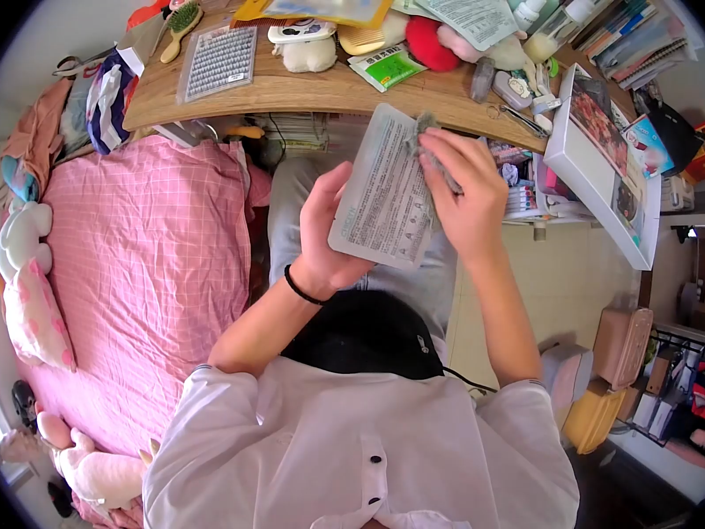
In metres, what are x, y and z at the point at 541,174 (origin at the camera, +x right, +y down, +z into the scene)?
(0.376, -0.182, 0.426)

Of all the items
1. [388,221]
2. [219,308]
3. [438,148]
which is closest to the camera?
[438,148]

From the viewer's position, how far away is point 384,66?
0.851 feet

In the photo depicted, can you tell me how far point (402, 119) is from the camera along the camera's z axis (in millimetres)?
238

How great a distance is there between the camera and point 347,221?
242mm

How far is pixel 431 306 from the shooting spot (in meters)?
0.451

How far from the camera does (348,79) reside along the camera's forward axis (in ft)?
0.878

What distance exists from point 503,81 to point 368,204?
0.261 metres

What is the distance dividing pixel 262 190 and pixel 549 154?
0.576 meters

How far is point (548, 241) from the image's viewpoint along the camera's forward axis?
1163 millimetres

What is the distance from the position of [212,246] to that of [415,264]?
0.402m

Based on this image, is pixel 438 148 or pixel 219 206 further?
pixel 219 206

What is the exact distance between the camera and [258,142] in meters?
0.795

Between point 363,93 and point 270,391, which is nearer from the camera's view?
point 363,93

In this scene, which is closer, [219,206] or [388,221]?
[388,221]

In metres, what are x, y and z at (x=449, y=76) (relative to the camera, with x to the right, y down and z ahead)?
(0.121, -0.240, 0.270)

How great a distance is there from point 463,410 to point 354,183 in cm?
27.6

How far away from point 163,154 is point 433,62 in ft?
1.694

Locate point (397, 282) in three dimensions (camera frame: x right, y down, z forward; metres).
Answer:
(0.075, 0.029, 0.454)

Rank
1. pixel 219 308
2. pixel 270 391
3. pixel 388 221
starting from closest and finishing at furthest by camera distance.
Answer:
1. pixel 388 221
2. pixel 270 391
3. pixel 219 308

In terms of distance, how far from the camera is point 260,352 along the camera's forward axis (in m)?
0.305

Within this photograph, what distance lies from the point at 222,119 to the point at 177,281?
15.21 inches

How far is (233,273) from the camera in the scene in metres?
0.541
